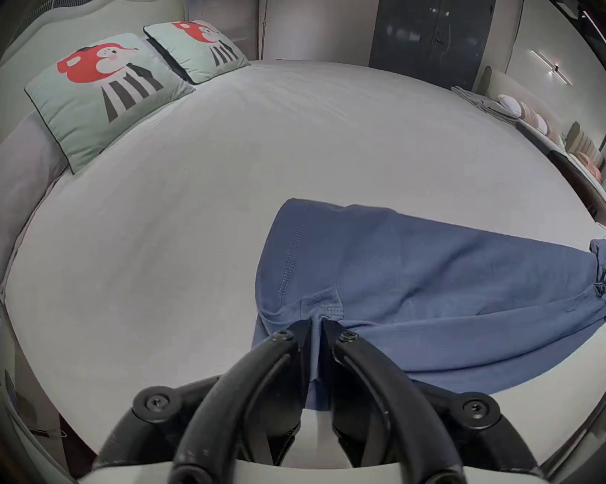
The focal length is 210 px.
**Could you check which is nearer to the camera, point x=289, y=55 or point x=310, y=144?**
Point x=310, y=144.

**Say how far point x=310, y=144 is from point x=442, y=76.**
296.7 cm.

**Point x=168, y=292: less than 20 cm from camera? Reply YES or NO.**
YES.

